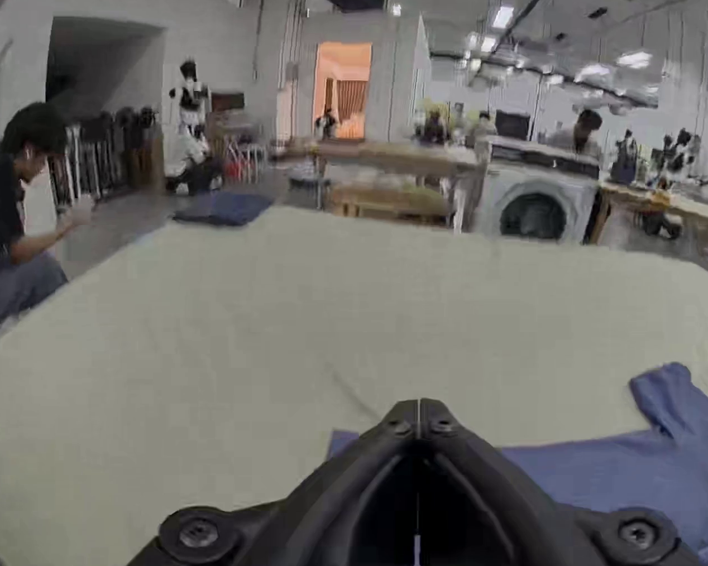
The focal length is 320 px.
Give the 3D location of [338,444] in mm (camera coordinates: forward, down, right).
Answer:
(340, 185, -24)

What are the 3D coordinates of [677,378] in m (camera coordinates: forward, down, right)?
(0.344, 0.189, 0.557)

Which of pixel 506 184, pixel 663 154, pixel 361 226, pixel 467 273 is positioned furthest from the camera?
pixel 663 154

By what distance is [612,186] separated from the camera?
1240 millimetres

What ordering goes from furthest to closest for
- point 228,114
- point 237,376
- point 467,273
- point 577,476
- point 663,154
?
point 228,114, point 663,154, point 467,273, point 237,376, point 577,476

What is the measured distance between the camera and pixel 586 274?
70.7cm

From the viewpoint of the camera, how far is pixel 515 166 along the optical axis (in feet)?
4.105

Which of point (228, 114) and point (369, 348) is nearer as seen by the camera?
point (369, 348)

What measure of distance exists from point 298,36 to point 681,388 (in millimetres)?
7024

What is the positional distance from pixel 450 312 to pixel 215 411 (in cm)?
42.4

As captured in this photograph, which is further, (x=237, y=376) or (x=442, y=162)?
(x=442, y=162)

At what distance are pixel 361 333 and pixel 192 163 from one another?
355.1 centimetres

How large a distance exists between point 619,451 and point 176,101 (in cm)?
402.6

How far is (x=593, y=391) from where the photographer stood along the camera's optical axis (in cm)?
37.5

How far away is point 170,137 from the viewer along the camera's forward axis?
389.7cm

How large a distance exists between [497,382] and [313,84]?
21.807ft

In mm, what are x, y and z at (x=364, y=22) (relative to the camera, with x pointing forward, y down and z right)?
(4774, -4971, -26)

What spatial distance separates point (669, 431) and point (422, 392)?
39.2cm

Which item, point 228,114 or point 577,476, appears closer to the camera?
point 577,476

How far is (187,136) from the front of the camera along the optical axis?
3.087m

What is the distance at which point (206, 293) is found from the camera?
586 millimetres

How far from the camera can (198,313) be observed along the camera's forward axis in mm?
534

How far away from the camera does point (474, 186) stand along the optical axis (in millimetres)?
1442
